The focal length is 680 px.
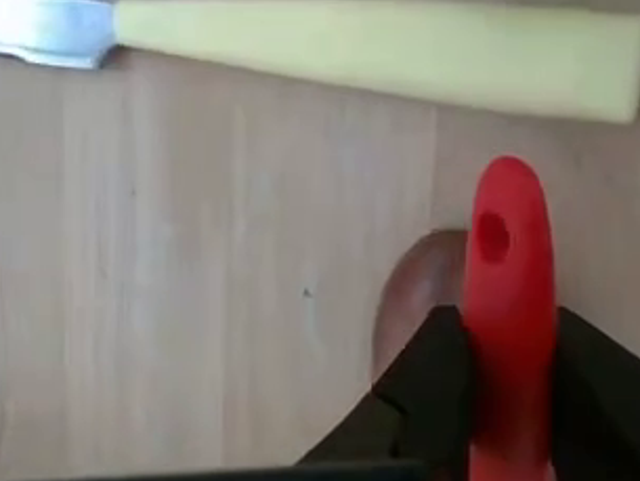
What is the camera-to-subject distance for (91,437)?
0.179m

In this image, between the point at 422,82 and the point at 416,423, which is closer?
the point at 416,423

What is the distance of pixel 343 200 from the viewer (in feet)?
0.457

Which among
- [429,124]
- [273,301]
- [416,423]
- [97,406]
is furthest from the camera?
[97,406]

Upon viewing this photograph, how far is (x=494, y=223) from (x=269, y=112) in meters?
0.065

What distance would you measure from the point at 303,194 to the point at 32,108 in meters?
0.071

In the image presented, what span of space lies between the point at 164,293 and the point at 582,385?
0.108 m

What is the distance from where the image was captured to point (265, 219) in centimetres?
14.8

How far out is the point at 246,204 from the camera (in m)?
0.149

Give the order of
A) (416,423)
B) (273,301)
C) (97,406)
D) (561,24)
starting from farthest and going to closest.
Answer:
(97,406) > (273,301) > (561,24) > (416,423)

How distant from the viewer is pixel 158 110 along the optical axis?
15.5 centimetres

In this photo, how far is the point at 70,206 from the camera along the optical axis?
170 millimetres

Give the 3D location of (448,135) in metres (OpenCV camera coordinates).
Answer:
(0.024, -0.020, 0.127)

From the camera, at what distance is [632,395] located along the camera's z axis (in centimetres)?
6.9

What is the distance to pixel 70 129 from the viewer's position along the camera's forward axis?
6.56 inches

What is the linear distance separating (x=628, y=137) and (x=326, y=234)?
0.206ft

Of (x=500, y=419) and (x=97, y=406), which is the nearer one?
(x=500, y=419)

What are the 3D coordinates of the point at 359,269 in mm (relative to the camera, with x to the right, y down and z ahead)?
(9, 6, 140)

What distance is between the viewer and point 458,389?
0.246ft

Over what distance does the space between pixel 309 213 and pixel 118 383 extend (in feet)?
0.218

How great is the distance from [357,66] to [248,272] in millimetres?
52

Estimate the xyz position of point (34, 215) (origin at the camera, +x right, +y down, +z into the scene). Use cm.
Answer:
(-6.6, -0.6, 17.5)

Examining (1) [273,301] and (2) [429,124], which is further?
(1) [273,301]
